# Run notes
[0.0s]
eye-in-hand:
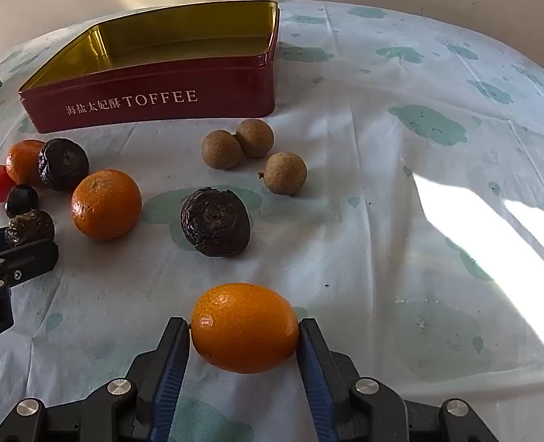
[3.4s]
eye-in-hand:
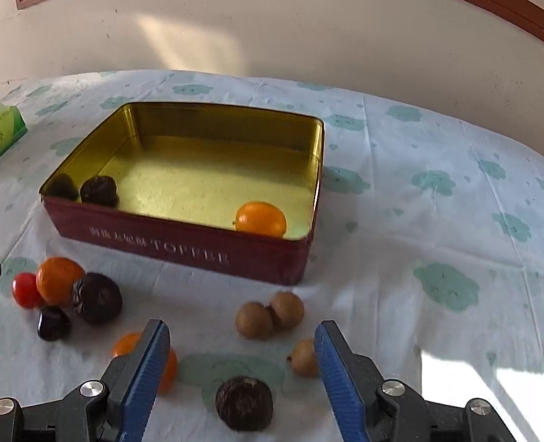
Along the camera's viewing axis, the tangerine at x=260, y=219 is nine inches out.
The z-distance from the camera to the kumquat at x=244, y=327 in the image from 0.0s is four inches.
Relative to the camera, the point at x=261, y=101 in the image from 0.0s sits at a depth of nine inches.
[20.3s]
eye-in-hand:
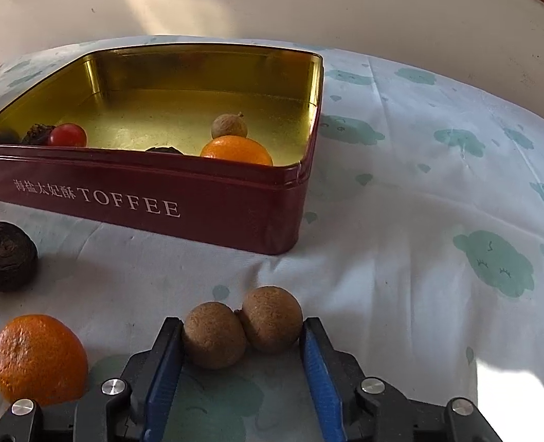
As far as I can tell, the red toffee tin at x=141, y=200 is six inches from the camera.
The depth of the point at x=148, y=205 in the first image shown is seven inches.
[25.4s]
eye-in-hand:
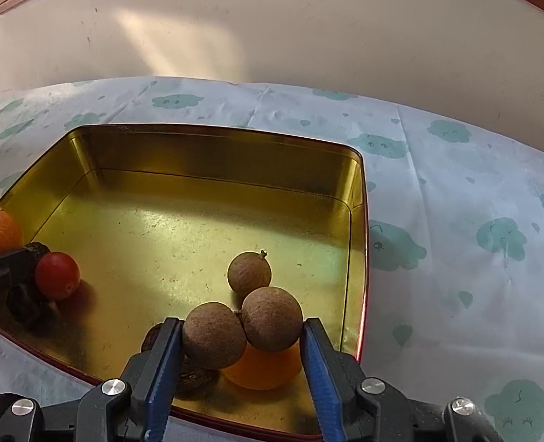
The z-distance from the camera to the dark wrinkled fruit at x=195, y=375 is five inches.
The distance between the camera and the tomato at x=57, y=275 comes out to six inches.
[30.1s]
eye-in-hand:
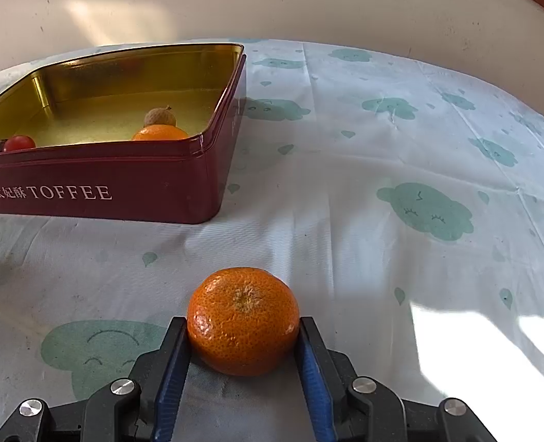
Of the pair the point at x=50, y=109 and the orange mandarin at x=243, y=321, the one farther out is the point at x=50, y=109.
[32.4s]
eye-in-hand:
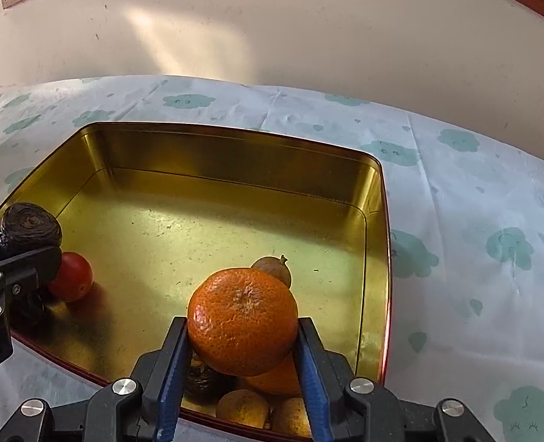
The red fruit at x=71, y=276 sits six inches from the camera.
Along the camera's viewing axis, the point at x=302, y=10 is sixteen inches out.
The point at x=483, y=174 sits twelve inches from the camera.
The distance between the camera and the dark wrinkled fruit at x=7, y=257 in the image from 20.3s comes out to five inches.
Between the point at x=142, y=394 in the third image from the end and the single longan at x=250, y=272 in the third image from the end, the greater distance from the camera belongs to the single longan at x=250, y=272 in the third image from the end.
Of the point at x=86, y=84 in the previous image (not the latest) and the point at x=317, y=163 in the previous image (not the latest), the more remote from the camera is the point at x=86, y=84 in the previous image (not the latest).
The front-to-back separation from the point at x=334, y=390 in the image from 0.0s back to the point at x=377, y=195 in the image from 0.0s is four inches.
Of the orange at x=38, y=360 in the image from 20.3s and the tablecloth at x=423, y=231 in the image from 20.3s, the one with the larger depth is the tablecloth.
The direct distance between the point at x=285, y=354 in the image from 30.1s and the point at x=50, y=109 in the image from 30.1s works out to fourteen inches.
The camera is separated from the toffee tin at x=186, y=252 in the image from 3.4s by nine inches.
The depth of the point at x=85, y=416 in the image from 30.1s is two inches.
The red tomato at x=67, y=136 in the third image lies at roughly seven inches from the camera.
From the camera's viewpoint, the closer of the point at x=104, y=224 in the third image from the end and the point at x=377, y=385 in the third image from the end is the point at x=377, y=385 in the third image from the end.
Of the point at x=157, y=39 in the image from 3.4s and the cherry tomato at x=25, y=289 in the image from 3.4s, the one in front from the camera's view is the cherry tomato at x=25, y=289 in the image from 3.4s.
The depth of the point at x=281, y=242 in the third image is six inches.
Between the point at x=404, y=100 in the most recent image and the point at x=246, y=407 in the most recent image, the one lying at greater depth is the point at x=404, y=100 in the most recent image.
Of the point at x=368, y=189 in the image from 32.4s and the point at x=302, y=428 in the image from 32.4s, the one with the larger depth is the point at x=368, y=189 in the image from 32.4s.
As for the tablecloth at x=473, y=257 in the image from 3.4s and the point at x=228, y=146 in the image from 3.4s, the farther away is the point at x=228, y=146 in the image from 3.4s.
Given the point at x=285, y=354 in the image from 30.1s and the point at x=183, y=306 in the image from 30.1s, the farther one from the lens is the point at x=183, y=306 in the image from 30.1s.
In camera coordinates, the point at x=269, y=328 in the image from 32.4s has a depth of four inches.
